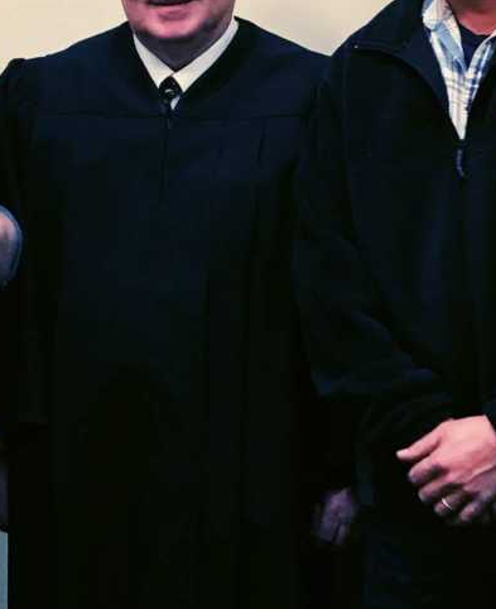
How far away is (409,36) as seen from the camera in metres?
2.15

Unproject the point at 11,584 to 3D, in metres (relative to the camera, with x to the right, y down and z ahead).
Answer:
(-0.39, 0.46, 2.44)

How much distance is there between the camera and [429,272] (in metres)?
2.09

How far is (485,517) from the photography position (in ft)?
6.69

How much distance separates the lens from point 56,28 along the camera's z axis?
2891mm

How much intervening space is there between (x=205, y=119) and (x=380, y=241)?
353mm

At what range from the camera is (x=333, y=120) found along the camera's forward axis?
2.18 meters

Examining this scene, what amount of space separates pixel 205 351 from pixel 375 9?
692 mm

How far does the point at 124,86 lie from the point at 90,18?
567mm

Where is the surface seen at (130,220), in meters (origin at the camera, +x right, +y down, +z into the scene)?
(-0.18, -0.13, 2.27)

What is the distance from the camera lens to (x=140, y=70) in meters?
2.33

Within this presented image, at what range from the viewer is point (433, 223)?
2091mm

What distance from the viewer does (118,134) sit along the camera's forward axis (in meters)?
2.30

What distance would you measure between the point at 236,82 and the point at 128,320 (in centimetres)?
39

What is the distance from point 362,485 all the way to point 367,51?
0.61m

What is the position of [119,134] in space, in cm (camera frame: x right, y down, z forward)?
(-20, -26, 230)

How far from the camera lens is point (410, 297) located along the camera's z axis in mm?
2104

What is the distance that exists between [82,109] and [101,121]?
1.8 inches
